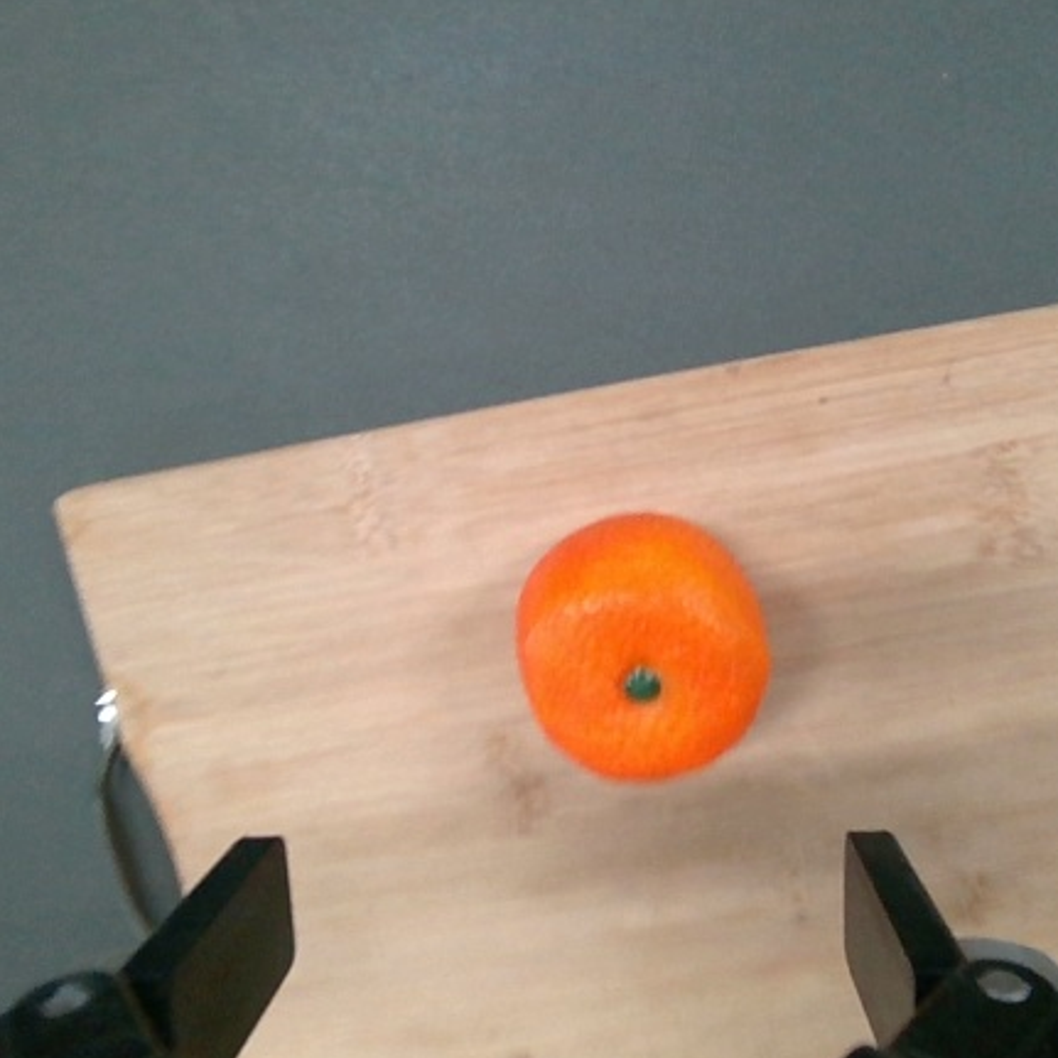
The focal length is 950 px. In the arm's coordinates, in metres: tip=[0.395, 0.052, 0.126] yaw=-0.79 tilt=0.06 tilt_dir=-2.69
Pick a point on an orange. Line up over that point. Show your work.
Orange: at (641, 646)
Going straight down, the gripper lands at: (594, 746)
Error right in the picture ≈ 0.012 m
Error up in the picture ≈ 0.026 m
Picture right, in the arm's axes = (cos(yaw), sin(yaw)) = (cos(-0.79), sin(-0.79)) = (0.704, -0.710)
Picture up, in the arm's axes = (-sin(yaw), cos(yaw)) = (0.710, 0.704)
Move = error right × picture right + error up × picture up = 0.012 × (0.704, -0.710) + 0.026 × (0.710, 0.704) = (0.027, 0.010) m
Target = tip + move = (0.395, 0.052) + (0.027, 0.010) = (0.422, 0.062) m
Length of the move = √(0.027² + 0.010²) = 0.029 m
Lined up already (within 0.02 m)? 0.029 ≥ 0.02, so no
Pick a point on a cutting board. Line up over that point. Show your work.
Cutting board: at (958, 506)
Going straight down, the gripper lands at: (594, 746)
Error right in the picture ≈ 0.104 m
Error up in the picture ≈ 0.052 m
Picture right, in the arm's axes = (cos(yaw), sin(yaw)) = (cos(-0.79), sin(-0.79)) = (0.704, -0.710)
Picture up, in the arm's axes = (-sin(yaw), cos(yaw)) = (0.710, 0.704)
Move = error right × picture right + error up × picture up = 0.104 × (0.704, -0.710) + 0.052 × (0.710, 0.704) = (0.110, -0.037) m
Target = tip + move = (0.395, 0.052) + (0.110, -0.037) = (0.505, 0.015) m
Length of the move = √(0.110² + (-0.037)²) = 0.116 m
Lined up already (within 0.02 m)? 0.116 ≥ 0.02, so no
